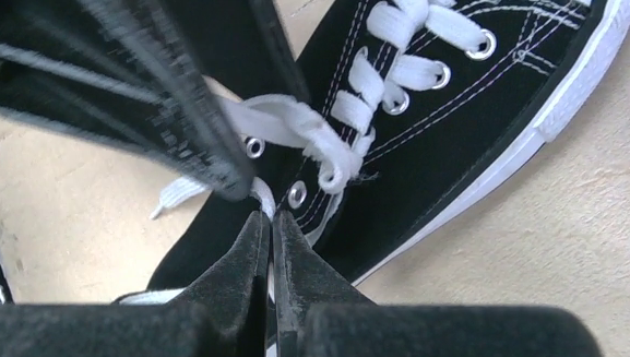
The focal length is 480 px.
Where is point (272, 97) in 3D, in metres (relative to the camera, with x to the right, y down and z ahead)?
(-0.014, -0.025, 0.148)

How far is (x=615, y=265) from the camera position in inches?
6.29

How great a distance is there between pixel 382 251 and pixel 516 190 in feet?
0.174

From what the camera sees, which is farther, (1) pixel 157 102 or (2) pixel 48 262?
(2) pixel 48 262

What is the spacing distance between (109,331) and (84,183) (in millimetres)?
272

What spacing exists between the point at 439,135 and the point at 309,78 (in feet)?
0.177

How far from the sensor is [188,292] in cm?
8.4

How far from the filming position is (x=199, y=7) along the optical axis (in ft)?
0.450

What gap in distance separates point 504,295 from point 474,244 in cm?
2.0

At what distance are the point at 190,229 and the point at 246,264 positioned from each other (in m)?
0.105

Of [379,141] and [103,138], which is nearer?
[103,138]

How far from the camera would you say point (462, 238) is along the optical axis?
18.1cm

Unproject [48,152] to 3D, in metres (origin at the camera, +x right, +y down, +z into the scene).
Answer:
(-0.173, -0.017, 0.293)

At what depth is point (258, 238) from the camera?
0.379ft

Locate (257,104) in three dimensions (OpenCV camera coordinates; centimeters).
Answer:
(-1.8, -2.3, 14.8)

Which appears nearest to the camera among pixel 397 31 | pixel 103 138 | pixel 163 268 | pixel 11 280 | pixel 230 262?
pixel 230 262

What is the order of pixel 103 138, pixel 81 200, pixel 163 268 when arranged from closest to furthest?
pixel 103 138 → pixel 163 268 → pixel 81 200

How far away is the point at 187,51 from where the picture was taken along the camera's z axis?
0.107 meters

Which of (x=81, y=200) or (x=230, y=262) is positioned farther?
(x=81, y=200)

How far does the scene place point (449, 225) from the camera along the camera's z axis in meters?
0.183

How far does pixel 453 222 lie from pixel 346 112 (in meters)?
0.063

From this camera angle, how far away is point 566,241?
16.6cm

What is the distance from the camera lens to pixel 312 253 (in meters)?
0.106
